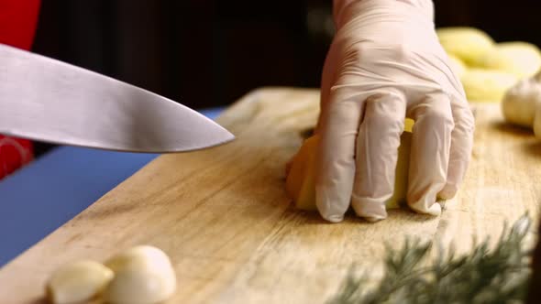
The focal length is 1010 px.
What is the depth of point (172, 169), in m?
0.631
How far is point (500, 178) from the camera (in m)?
0.623
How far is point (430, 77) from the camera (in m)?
0.573
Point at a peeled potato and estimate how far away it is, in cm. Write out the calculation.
Position in the image: (307, 172)
Opposite edges: (286, 179), (408, 164)
Size in the image = √((408 - 286)² + (179 - 164)²) = 123 px
Actual size ≈ 7.0 cm
Distance = focal length · actual size / size in the image = 1010 · 7.0 / 123 = 57.5 cm
